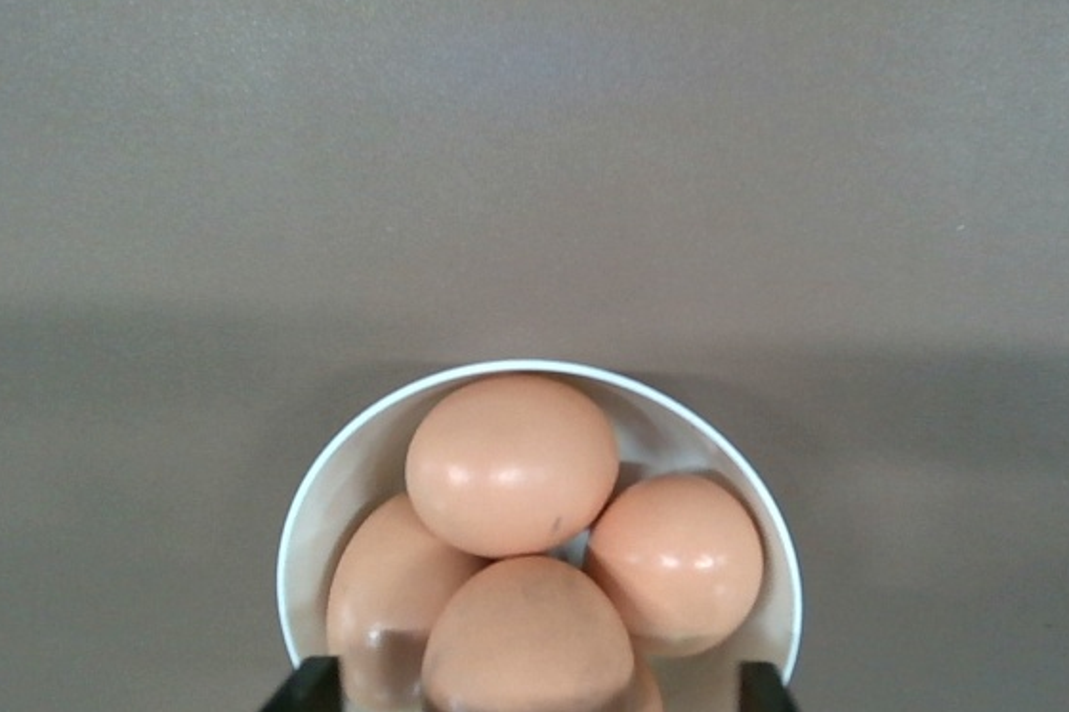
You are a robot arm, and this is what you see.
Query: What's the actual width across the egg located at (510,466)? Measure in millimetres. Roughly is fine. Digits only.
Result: 46
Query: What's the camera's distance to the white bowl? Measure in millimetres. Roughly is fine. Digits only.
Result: 175
